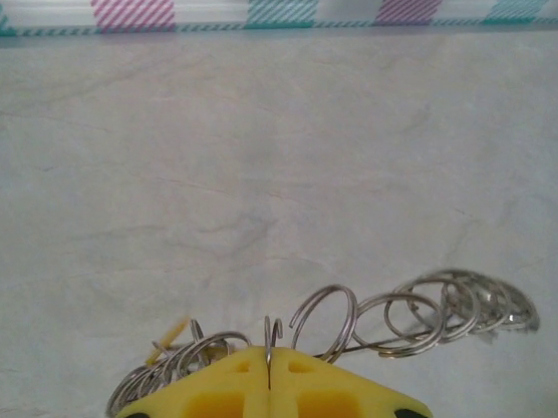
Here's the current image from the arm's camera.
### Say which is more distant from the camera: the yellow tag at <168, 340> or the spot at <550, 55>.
spot at <550, 55>

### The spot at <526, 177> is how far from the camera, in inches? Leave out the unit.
17.1

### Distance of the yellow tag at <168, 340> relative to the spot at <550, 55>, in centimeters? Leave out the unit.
60.3

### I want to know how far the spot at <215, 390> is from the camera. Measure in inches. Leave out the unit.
2.8

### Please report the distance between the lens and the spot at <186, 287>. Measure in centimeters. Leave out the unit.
31.6

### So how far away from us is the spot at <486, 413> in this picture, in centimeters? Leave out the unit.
30.9

